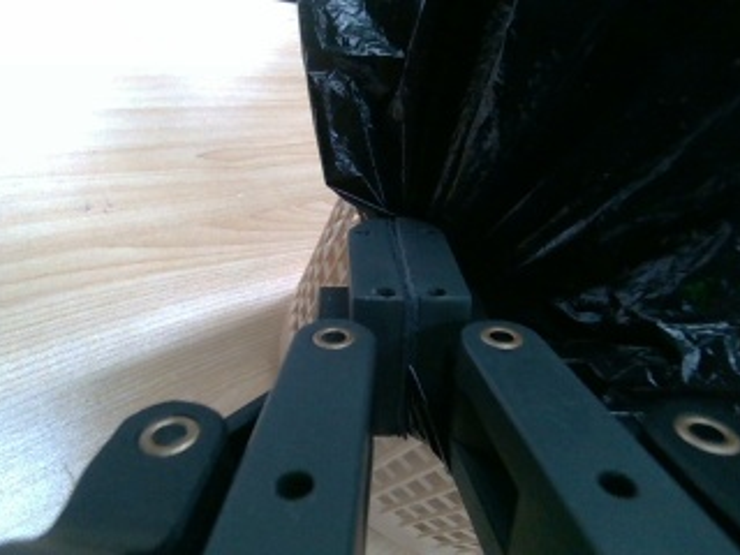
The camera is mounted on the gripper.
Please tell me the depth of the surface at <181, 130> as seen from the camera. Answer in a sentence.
The z-distance from the camera to the surface at <181, 130> is 0.325 m.
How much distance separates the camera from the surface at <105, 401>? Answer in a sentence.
The surface at <105, 401> lies at roughly 0.204 m from the camera.
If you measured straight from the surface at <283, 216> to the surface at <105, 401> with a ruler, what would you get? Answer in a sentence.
The segment joining the surface at <283, 216> and the surface at <105, 401> has a length of 0.161 m.
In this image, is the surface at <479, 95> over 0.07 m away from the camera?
Yep
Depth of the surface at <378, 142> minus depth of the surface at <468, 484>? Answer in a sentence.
The surface at <378, 142> sits deeper in the scene than the surface at <468, 484>, by 0.042 m.
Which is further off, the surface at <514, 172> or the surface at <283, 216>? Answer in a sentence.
Out of the surface at <514, 172> and the surface at <283, 216>, the one further from the camera is the surface at <283, 216>.
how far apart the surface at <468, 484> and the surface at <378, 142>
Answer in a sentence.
The straight-line distance between the surface at <468, 484> and the surface at <378, 142> is 0.077 m.
